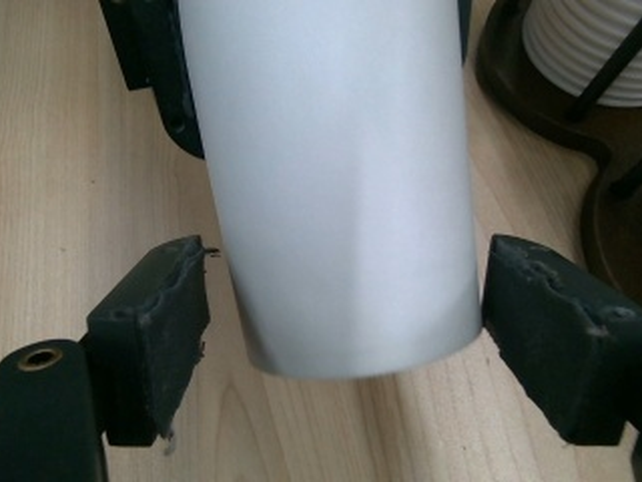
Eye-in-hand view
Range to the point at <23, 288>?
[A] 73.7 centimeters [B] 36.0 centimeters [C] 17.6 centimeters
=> [C]
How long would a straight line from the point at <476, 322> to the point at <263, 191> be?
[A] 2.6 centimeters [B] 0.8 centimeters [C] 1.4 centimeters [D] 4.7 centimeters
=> [D]
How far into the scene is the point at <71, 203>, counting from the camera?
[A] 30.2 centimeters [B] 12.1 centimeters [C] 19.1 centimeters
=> [C]
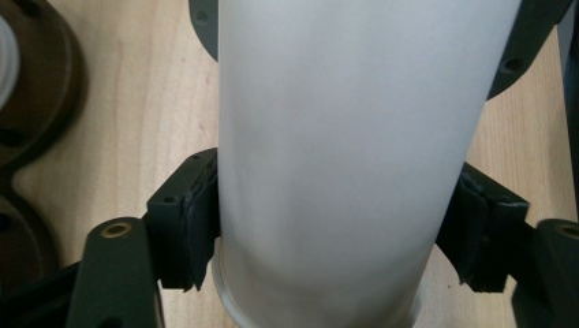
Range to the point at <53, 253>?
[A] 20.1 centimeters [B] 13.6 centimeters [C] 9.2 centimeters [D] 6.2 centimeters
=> [B]
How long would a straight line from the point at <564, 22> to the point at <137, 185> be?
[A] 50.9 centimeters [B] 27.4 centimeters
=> [B]
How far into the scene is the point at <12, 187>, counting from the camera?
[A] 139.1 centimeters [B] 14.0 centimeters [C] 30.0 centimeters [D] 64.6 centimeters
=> [B]
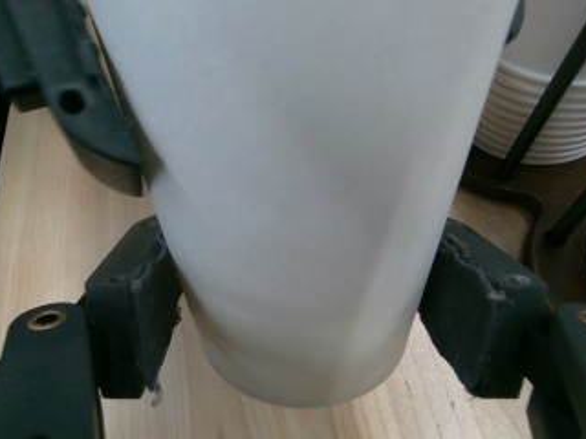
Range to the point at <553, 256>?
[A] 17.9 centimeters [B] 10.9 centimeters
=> [A]
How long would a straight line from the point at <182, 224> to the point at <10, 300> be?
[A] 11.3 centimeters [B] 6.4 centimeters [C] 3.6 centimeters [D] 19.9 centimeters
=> [D]
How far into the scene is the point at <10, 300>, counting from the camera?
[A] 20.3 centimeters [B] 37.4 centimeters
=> [A]
